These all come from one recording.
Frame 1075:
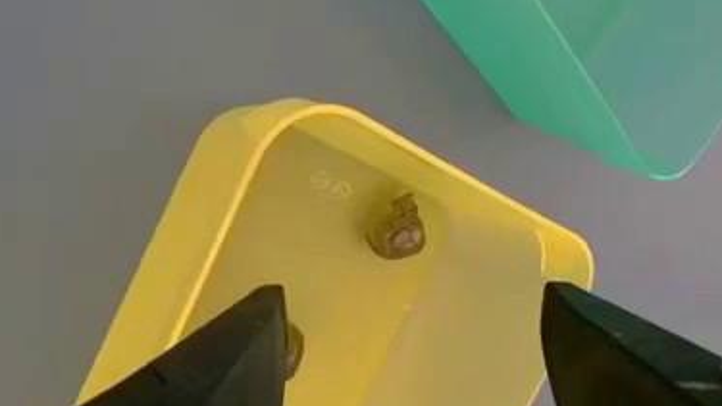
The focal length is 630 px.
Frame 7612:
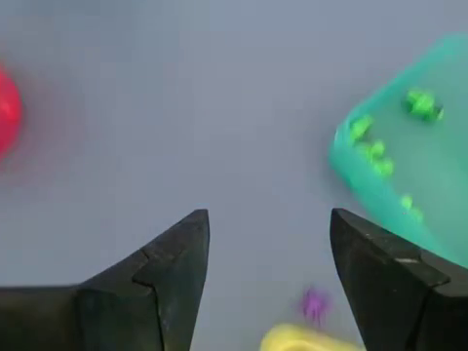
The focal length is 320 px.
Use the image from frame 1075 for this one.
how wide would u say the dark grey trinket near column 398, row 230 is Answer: Around 1.9 centimetres
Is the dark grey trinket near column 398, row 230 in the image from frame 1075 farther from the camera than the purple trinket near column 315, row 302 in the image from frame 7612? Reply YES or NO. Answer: NO
